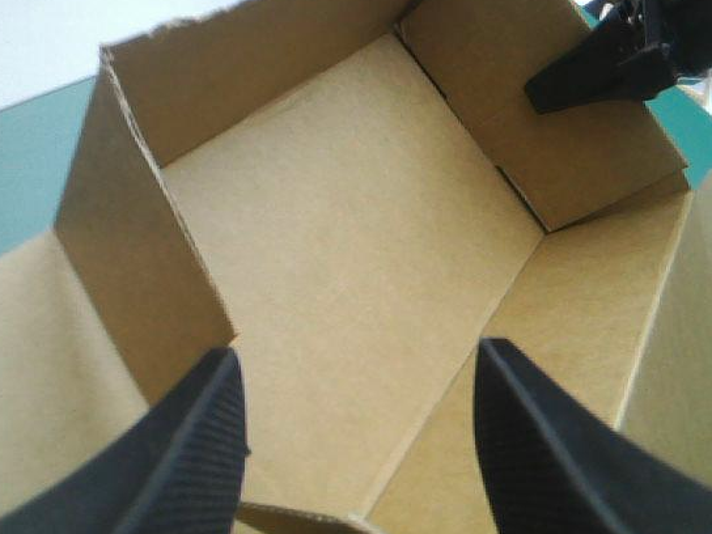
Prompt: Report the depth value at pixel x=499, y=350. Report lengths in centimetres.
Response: 11.3 centimetres

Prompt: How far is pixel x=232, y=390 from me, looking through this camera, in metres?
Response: 0.110 metres

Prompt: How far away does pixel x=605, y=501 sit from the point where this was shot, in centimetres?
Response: 7.0 centimetres

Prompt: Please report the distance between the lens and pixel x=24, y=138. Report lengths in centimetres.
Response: 55.8 centimetres

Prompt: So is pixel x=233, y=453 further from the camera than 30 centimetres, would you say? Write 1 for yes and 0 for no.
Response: 0

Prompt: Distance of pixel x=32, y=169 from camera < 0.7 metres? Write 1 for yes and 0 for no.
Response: 1

